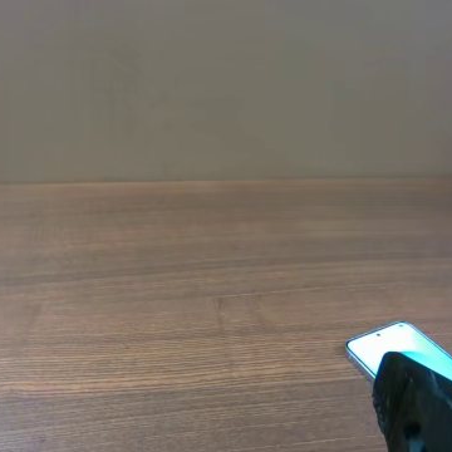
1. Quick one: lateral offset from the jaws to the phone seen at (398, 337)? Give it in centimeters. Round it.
right by 18
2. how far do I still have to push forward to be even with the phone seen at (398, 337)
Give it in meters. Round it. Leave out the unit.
0.19
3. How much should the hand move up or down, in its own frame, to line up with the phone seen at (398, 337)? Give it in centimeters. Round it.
down by 16
